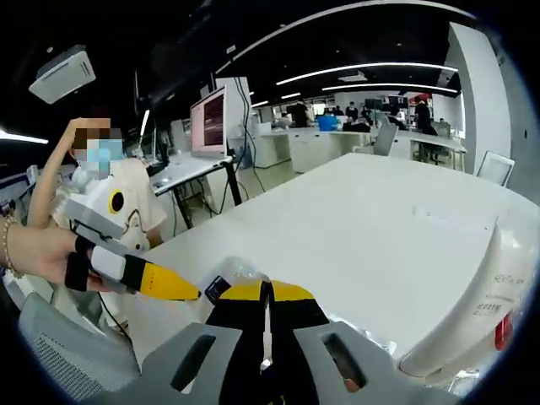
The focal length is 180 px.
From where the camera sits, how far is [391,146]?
1.42 metres

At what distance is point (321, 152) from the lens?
2.48m

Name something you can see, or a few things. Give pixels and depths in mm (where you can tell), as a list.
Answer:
- red bottle (504, 329)
- white tube (472, 304)
- table (363, 219): 355 mm
- grey mesh chair (67, 353)
- monitor (207, 124): 584 mm
- crinkled packet (229, 277)

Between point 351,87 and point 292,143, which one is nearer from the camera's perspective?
point 292,143

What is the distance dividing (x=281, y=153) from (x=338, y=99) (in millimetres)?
3129

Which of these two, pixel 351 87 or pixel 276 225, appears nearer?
pixel 276 225

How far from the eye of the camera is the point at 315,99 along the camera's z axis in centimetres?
482.1

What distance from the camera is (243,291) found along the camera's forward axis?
91 millimetres

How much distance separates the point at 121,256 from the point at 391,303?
0.30 meters

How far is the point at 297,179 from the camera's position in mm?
662

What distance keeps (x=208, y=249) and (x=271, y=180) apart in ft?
8.70

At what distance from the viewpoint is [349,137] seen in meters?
2.32

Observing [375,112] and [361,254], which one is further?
[375,112]

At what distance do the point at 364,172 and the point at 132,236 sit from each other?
873 millimetres

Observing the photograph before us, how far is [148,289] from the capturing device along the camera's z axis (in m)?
0.10

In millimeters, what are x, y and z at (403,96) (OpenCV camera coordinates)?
(3478, -2717, 2929)

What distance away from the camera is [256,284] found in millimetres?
101

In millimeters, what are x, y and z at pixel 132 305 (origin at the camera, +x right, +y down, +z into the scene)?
(-245, 187, 213)
